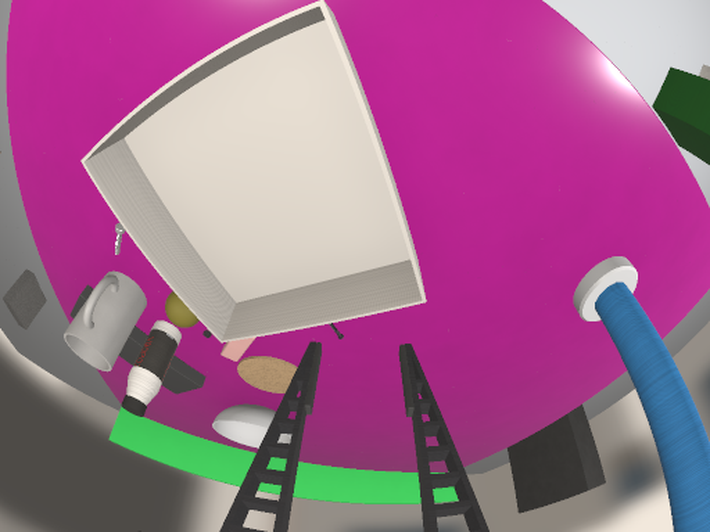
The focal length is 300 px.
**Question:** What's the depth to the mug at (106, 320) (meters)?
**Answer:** 0.242 m

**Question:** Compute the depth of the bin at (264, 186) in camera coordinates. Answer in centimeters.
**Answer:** 21.7 cm

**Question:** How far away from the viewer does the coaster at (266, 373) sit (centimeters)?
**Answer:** 39.0 cm

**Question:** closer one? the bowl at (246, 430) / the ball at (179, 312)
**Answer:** the ball

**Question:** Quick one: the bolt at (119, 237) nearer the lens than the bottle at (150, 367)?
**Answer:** yes

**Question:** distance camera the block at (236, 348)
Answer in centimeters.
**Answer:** 33.9 cm

